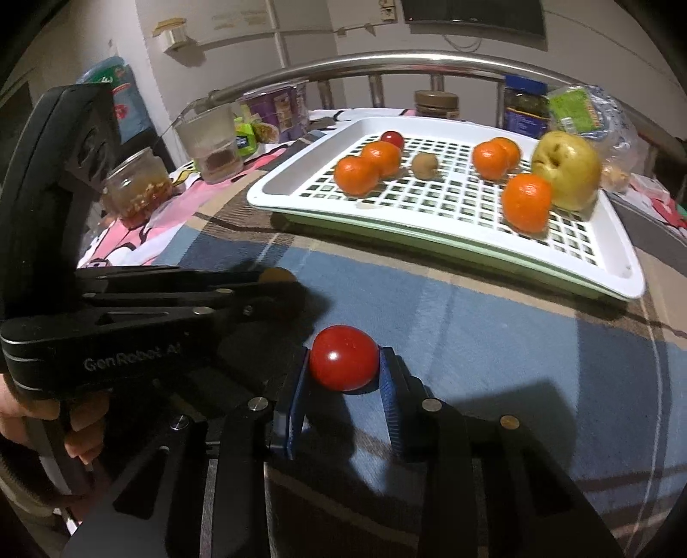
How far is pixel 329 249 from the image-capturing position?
0.19m

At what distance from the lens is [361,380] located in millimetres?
106

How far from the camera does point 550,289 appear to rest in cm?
13.3

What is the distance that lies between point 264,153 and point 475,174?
1.000 ft

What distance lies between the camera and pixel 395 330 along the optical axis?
14.0 centimetres

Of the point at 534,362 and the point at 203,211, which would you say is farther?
the point at 203,211

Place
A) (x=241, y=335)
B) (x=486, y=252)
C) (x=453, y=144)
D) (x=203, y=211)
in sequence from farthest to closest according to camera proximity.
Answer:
(x=453, y=144) > (x=203, y=211) > (x=241, y=335) > (x=486, y=252)

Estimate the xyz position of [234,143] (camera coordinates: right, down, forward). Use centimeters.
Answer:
(-15.7, -21.1, 32.5)

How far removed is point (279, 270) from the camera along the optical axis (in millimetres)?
151

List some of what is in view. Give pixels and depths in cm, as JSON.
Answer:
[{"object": "red tomato", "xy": [345, 357], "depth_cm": 10.4}]

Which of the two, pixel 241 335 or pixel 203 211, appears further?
pixel 203 211

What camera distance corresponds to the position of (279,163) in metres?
0.31

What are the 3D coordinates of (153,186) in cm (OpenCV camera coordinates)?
(-30.0, -16.0, 32.1)

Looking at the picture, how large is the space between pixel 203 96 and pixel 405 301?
1.08 meters

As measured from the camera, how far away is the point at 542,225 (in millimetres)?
138

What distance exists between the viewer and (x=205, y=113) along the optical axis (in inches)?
11.24

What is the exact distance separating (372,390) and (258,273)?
96mm

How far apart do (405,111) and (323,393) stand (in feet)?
1.76
